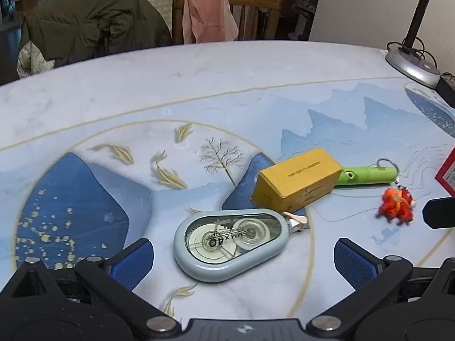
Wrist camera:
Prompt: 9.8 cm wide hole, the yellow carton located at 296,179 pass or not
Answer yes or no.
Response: yes

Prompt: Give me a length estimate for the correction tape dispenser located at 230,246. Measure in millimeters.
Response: 79 mm

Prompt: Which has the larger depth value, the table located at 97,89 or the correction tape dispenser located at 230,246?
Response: the table

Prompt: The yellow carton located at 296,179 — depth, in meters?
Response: 0.214 m

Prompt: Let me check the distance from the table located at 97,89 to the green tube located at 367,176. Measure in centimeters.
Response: 34.3 cm

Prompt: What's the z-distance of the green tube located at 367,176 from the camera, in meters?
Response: 0.255 m

